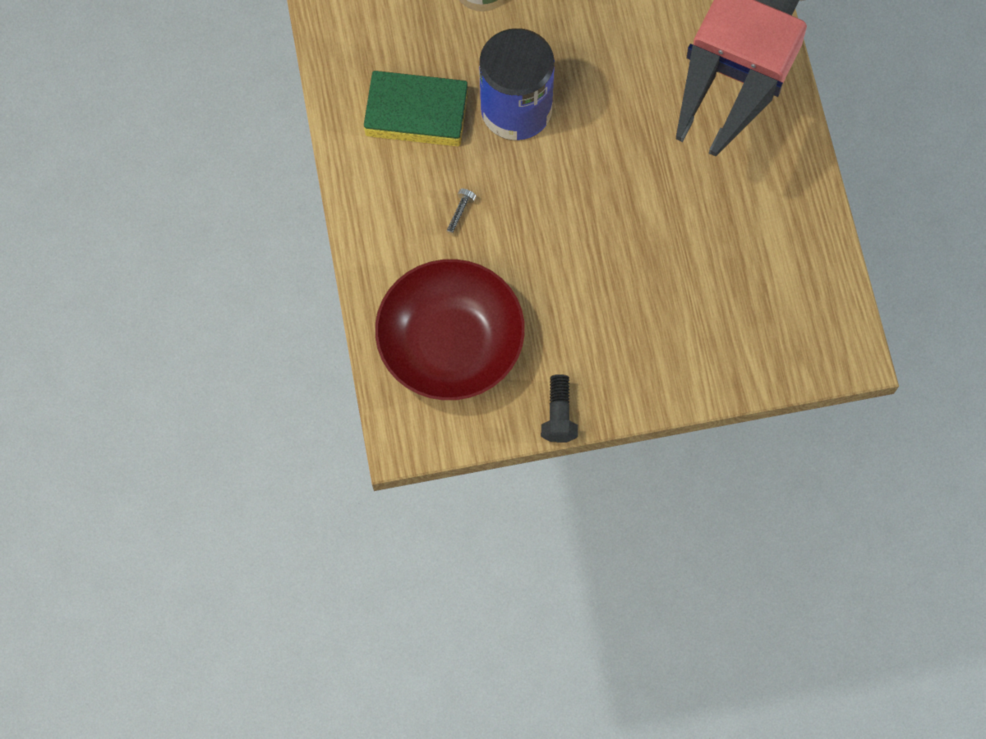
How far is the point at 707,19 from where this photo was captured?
67.56 inches

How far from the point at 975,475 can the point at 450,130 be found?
1106 millimetres

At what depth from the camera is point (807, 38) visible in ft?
9.077

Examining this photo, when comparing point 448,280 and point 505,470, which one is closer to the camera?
point 448,280

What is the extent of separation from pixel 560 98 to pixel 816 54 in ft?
3.333

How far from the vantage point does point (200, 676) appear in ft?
8.104

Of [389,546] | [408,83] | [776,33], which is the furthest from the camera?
[389,546]

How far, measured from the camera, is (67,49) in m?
2.772

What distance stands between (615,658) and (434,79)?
3.187 feet

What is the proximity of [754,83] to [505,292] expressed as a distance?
31.4 centimetres

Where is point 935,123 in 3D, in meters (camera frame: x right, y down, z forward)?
(0.675, -0.375, 2.720)

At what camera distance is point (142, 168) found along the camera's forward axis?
270.8 cm

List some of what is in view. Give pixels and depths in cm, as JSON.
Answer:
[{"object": "bolt", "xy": [559, 412], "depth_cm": 172.8}, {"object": "bowl", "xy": [449, 329], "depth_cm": 177.8}]

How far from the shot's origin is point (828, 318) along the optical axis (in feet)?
5.848

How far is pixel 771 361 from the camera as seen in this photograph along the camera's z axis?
5.803 ft

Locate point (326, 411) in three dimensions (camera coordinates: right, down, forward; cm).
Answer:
(-24.1, 6.1, 258.7)

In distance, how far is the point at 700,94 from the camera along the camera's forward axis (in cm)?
170.5

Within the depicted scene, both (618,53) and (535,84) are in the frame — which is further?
(618,53)
